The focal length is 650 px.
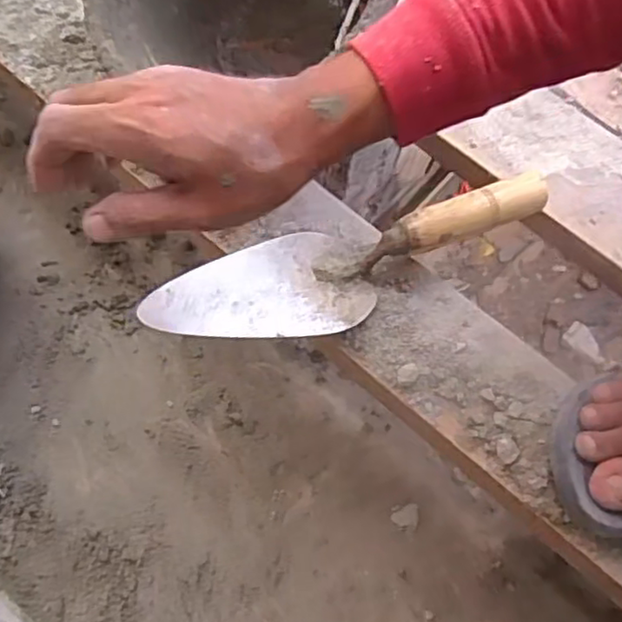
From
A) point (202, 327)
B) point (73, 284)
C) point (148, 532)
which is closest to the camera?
point (202, 327)

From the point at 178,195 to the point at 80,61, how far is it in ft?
1.121

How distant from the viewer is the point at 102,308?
26.07 inches

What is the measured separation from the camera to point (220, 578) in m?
0.560

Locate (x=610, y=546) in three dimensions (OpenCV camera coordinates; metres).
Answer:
(0.203, 0.163, 0.455)

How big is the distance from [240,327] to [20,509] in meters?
0.286

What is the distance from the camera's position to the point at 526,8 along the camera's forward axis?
0.325m

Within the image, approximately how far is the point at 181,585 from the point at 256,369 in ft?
0.715

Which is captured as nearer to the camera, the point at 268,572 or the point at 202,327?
the point at 202,327

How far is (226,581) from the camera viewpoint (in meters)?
0.560

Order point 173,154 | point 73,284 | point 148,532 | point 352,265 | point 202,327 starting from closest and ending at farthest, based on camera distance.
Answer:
1. point 173,154
2. point 202,327
3. point 352,265
4. point 148,532
5. point 73,284

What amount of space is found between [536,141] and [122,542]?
504mm

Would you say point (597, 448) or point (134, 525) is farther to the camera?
point (134, 525)

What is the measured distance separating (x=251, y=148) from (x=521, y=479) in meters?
0.300

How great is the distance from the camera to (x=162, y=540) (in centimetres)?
56.8

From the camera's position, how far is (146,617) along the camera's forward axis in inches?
20.62

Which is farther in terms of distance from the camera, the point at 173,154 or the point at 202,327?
the point at 202,327

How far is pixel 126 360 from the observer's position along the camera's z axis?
0.642 m

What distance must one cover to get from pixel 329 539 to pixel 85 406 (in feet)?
0.869

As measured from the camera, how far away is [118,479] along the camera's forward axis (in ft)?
1.938

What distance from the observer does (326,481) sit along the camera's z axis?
0.611 meters

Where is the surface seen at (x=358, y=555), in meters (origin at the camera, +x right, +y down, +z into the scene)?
(0.040, 0.221, 0.574)

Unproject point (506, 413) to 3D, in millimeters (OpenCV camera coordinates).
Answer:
(140, 77, 485)
